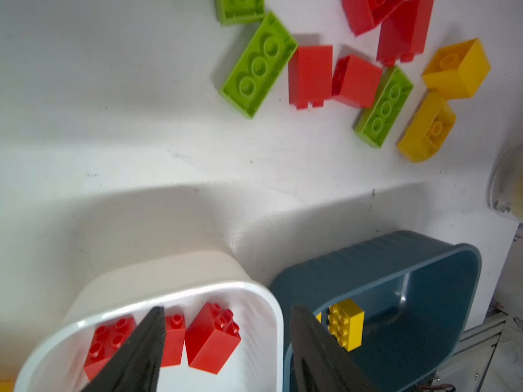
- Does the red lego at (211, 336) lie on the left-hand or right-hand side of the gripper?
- Left.
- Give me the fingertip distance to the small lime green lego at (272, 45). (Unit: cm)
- Roughly 17.7 centimetres.
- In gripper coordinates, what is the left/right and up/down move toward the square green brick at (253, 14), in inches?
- Aligning the claw with the square green brick at (253, 14) in gripper coordinates takes 0.7 inches right and 4.9 inches up.
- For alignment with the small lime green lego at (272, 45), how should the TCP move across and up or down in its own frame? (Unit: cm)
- The gripper should go 3.5 centimetres right and 10.7 centimetres up.
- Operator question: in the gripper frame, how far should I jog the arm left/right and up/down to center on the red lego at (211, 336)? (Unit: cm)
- The in-plane displacement from the gripper axis to the red lego at (211, 336) amounts to 1.4 centimetres left and 9.8 centimetres down.
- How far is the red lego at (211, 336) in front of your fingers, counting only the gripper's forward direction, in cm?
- The red lego at (211, 336): 5.5 centimetres.
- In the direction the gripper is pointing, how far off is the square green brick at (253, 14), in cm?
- The square green brick at (253, 14): 13.2 centimetres.
